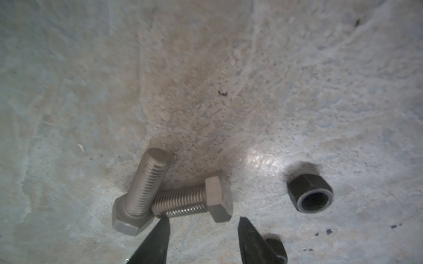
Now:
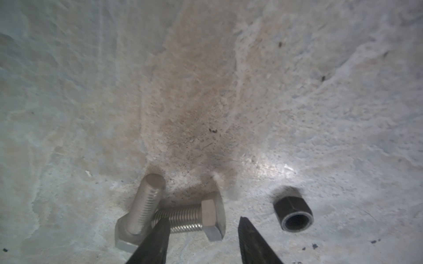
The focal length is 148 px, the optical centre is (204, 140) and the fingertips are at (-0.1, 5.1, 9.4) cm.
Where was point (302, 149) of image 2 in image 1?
[324, 117]
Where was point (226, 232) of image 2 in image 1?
[233, 215]
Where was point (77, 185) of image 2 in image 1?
[70, 161]
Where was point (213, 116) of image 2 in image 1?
[223, 74]
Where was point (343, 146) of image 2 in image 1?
[372, 112]
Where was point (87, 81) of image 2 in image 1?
[75, 29]
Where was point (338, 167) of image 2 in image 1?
[363, 138]
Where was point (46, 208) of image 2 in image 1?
[38, 189]
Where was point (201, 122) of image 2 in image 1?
[209, 82]
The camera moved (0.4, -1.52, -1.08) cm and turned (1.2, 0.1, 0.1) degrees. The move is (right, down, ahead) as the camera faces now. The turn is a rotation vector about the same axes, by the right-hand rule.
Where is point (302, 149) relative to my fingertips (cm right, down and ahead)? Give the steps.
In image 1: (324, 117)
Lens distortion: small
With the camera's turn undone = (324, 117) rotated by (-1.2, -0.1, -0.1) degrees = (323, 120)
Parallax in y = 120 − 149 = -29 px
Pixels from centre = 120 − 140 = -20 px
Depth = (focal length × move down − pixels from centre × move ahead) / parallax = (148 × (-1.52) − (-20) × (-1.08)) / (-29) = (-224.96 − 21.6) / (-29) = -246.56 / (-29) = 8.5 cm
Right of the camera = (x − centre x) × depth / focal length = (302 − 204) × 8.5 / 148 = 5.6 cm
Down from the camera = (y − centre y) × depth / focal length = (149 − 140) × 8.5 / 148 = 0.5 cm
Offset = (right, down, depth) − fingertips = (5.6, 0.5, 8.5) − (-0.1, 5.1, 9.4) = (5.7, -4.6, -0.9) cm
Is that point where the fingertips would close? no
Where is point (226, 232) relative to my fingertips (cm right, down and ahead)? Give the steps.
In image 1: (233, 215)
Lens distortion: small, but non-square pixels can throw off triangulation
Depth ≈ 12.3 cm
Right of the camera ≈ 1.8 cm
Down from the camera ≈ 7.1 cm
Offset = (right, down, depth) − fingertips = (1.8, 7.1, 12.3) − (-0.1, 5.1, 9.4) = (1.9, 2.0, 2.9) cm
Is that point where the fingertips would close? no
